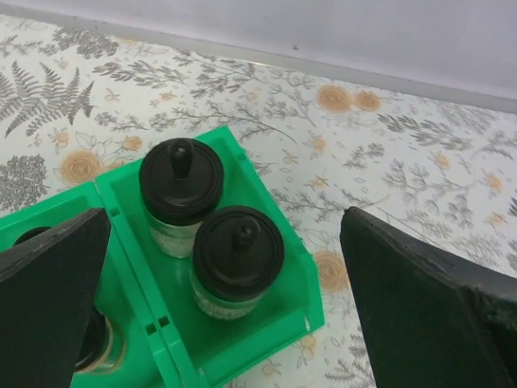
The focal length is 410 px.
Query: Determine the axial distance between the fingertips and the black lid at (239, 249). No need to be exact. Answer in a sentence.
Result: The axial distance from the jaws to the black lid at (239, 249) is 46 mm.
Query: Is the tool tip left of the black lid at (239, 249)? (yes/no)
Result: Yes
